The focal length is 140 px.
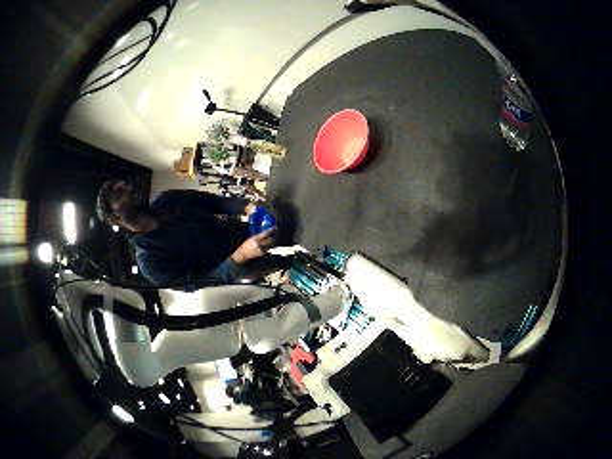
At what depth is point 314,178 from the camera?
1.630 ft

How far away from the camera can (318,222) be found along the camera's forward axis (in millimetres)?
463

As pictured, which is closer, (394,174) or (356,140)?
(394,174)

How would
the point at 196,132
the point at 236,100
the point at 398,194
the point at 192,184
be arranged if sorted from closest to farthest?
the point at 398,194, the point at 236,100, the point at 196,132, the point at 192,184

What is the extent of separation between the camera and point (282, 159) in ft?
2.322

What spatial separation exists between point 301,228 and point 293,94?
86.4cm

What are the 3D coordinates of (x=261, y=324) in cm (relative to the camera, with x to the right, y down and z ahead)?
(-9.5, 22.6, 28.8)

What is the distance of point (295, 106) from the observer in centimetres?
66.6

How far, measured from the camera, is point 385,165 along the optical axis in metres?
0.290

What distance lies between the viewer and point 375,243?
30.6cm

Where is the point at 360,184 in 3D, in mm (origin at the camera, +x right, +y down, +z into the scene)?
(149, -107, 348)

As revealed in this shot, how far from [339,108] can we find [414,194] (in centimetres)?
39.9

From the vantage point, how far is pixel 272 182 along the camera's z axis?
760 mm

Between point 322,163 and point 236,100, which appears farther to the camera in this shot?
point 236,100

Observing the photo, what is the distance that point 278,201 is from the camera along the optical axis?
68.4 centimetres

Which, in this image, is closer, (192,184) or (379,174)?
(379,174)

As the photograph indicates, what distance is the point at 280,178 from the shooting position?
0.701 m

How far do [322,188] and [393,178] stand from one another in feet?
0.754

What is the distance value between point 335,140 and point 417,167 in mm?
242

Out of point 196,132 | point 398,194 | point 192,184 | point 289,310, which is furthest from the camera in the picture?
point 192,184

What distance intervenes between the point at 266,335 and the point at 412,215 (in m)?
0.408

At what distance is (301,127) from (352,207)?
497mm

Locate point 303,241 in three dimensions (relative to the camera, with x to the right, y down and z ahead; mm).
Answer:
(3, 56, 515)
